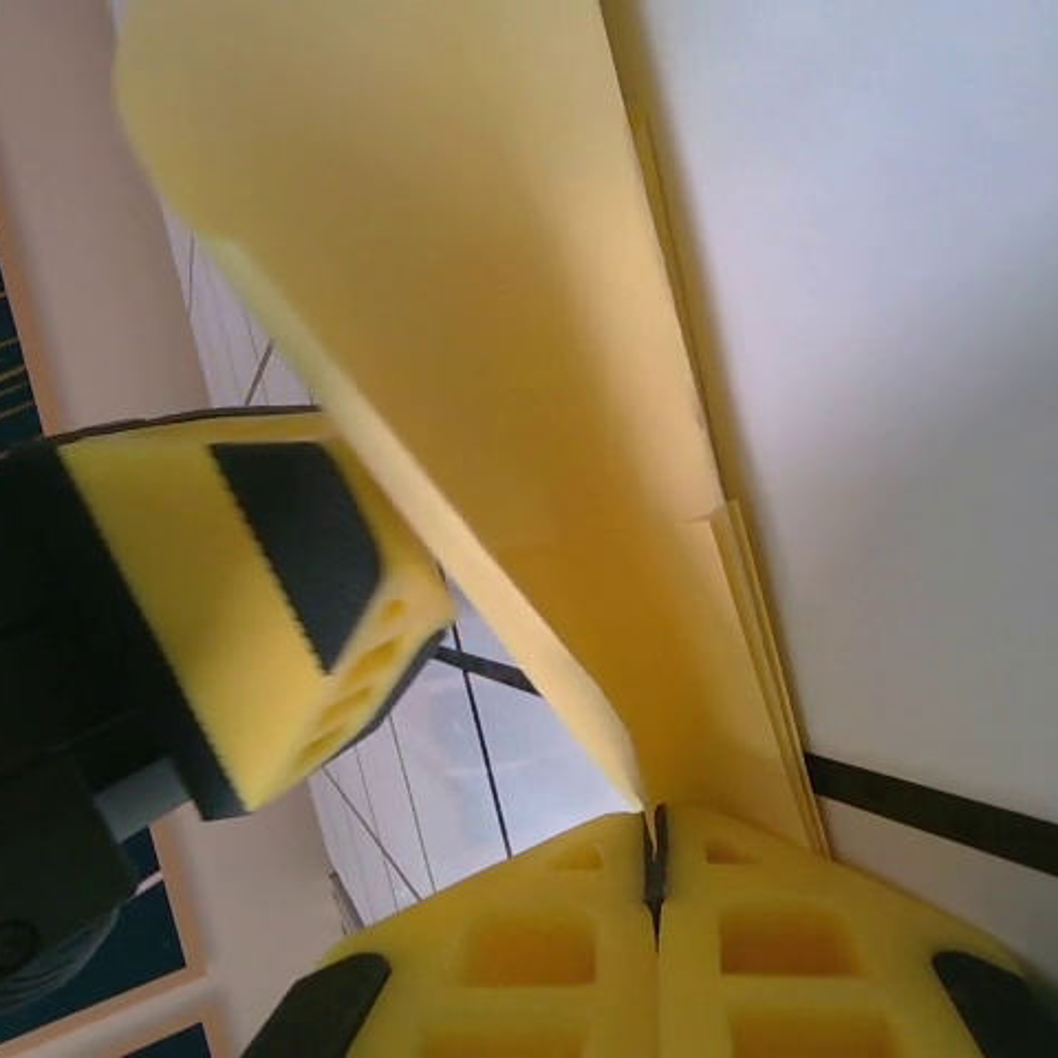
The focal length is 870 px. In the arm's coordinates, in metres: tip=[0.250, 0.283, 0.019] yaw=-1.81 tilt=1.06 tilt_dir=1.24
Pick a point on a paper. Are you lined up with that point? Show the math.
Paper: pixel (508, 331)
Going straight down, the gripper lands at: (726, 830)
Gap right in the picture ~ -0.012 m
Gap up in the picture ~ 0.055 m
Picture right, in the arm's axes = (cos(yaw), sin(yaw)) = (cos(-1.81), sin(-1.81)) = (-0.237, -0.972)
Picture up, in the arm's axes = (-sin(yaw), cos(yaw)) = (0.972, -0.237)
Move = gap right * picture right + gap up * picture up = -0.012 * (-0.237, -0.972) + 0.055 * (0.972, -0.237) = (0.056, -0.001) m
Goal = tip + move = (0.250, 0.283) + (0.056, -0.001) = (0.306, 0.282) m
Length of the move = sqrt(0.056**2 + (-0.001)**2) = 0.056 m
Lined up (within 0.02 m)? 0.056 >= 0.02, so no
